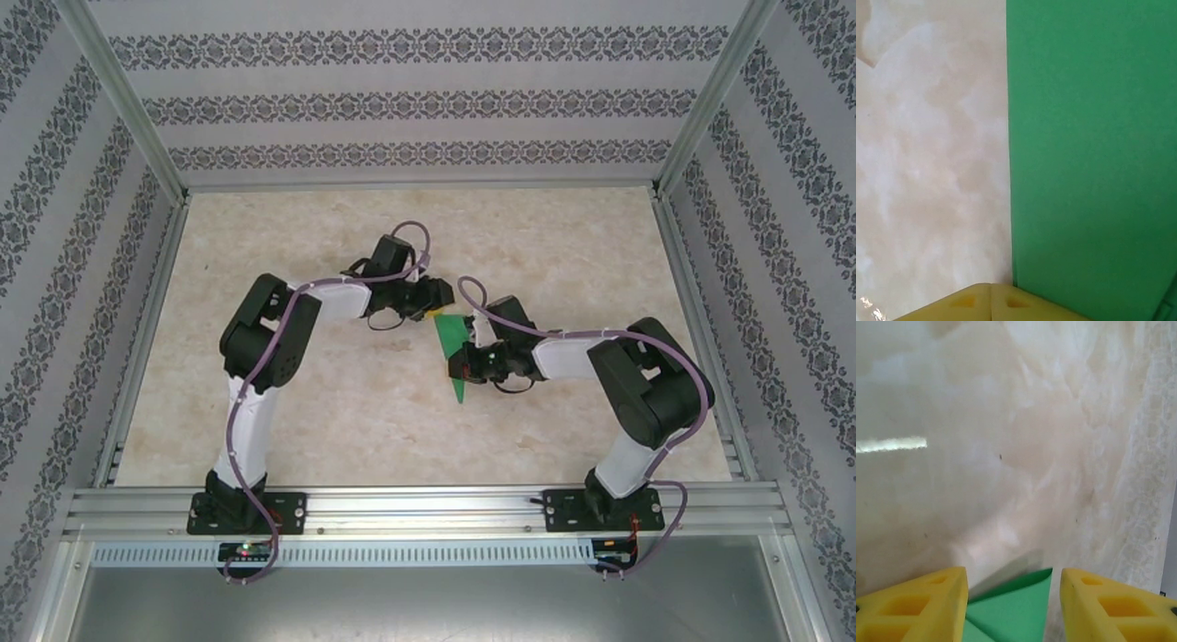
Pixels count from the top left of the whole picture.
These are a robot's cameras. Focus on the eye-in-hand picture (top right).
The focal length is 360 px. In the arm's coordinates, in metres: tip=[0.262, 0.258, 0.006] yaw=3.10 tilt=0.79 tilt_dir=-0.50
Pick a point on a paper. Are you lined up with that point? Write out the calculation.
Paper: pixel (1121, 125)
Going straight down, the gripper lands at: (994, 303)
Offset right in the image ≈ 0.032 m
Offset up in the image ≈ 0.045 m
Image right, in the arm's axes = (cos(yaw), sin(yaw)) = (cos(3.10), sin(3.10)) = (-0.999, 0.042)
Image up, in the arm's axes = (-sin(yaw), cos(yaw)) = (-0.042, -0.999)
Move = offset right × image right + offset up × image up = 0.032 × (-0.999, 0.042) + 0.045 × (-0.042, -0.999) = (-0.034, -0.044) m
New position = tip + move = (0.262, 0.258) + (-0.034, -0.044) = (0.228, 0.214) m
Length of the move = √((-0.034)² + (-0.044)²) = 0.056 m
Lined up (within 0.02 m)? 0.056 ≥ 0.02, so no
